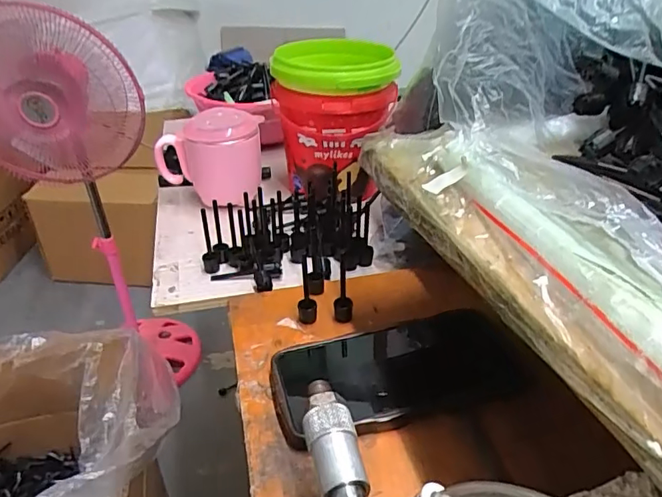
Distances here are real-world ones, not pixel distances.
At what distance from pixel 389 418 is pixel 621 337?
0.176 meters

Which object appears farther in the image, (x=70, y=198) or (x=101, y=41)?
(x=70, y=198)

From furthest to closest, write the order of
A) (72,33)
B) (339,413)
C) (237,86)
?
(72,33) → (237,86) → (339,413)

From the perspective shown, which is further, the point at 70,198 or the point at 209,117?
the point at 70,198

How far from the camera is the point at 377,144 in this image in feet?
1.162

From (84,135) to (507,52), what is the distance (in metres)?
0.836

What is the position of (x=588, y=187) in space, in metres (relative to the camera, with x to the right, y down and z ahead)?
(0.115, -0.027, 0.228)

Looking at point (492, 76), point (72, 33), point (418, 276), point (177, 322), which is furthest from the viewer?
point (177, 322)

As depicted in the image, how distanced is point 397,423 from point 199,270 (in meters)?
0.243

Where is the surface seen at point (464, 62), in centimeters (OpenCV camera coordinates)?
(7.1, -9.9, 27.2)

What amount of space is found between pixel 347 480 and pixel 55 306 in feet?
5.507

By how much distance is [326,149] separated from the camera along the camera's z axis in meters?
0.538

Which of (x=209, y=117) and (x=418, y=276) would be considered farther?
(x=209, y=117)

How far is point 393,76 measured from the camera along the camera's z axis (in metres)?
0.520

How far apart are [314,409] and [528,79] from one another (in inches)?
8.83

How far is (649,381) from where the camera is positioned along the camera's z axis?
0.160 metres

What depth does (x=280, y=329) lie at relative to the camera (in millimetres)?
403

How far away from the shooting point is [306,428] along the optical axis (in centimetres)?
24.3

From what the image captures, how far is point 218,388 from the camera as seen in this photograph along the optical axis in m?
1.271

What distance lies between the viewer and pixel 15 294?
1653 millimetres

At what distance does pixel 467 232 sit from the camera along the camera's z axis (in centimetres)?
25.4

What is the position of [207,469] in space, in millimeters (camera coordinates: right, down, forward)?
(-264, 473, 1097)

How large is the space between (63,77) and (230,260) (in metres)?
0.619
